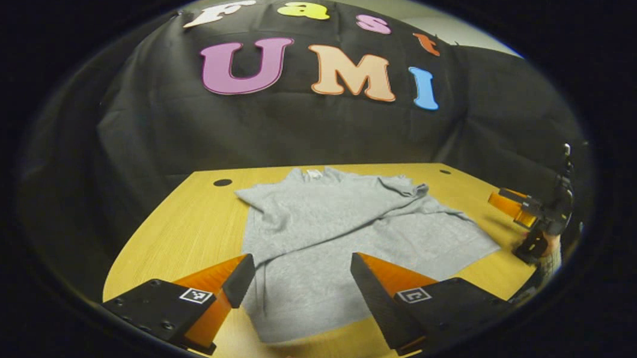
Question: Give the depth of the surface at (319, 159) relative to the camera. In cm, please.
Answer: 78.0 centimeters

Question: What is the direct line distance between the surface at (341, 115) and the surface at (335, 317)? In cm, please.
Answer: 74.2 centimeters

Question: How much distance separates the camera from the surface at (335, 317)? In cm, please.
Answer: 14.9 centimeters

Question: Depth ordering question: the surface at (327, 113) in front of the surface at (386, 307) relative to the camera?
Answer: no

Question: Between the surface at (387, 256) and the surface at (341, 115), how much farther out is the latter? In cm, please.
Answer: 47.9 centimeters

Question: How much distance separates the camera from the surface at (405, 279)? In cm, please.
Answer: 8.7 centimeters

